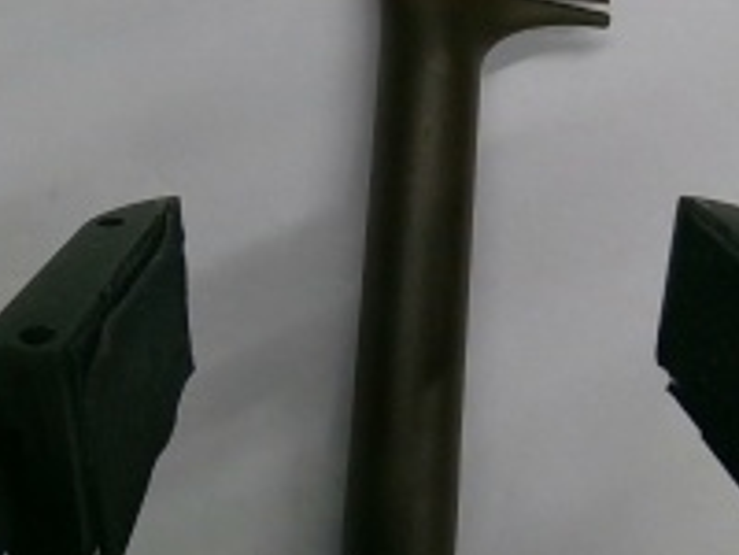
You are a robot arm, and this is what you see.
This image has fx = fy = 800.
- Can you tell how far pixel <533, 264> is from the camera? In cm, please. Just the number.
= 15.6
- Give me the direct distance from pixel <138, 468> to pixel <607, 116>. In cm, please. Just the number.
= 11.6
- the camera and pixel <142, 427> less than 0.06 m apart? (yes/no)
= No
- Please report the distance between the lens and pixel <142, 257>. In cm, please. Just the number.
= 9.2
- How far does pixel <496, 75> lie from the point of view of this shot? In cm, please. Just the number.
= 15.8
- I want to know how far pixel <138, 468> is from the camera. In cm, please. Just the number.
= 8.7
